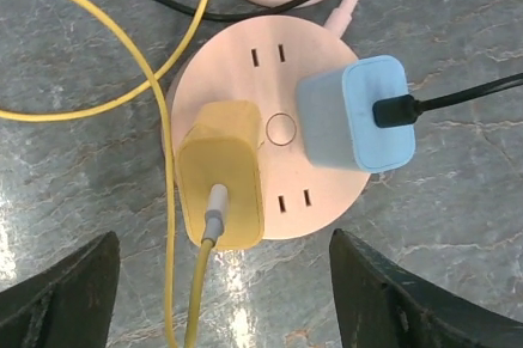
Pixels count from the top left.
**Which way, left or right in the camera's view, would the yellow plug at <220, 187> move if kicked on the side turned away from the blue plug at <354, 129>?**
right

**If a wipe transition reveals the image starting from the right edge, is the gripper revealed after or before the blue plug at <354, 129>?**
after

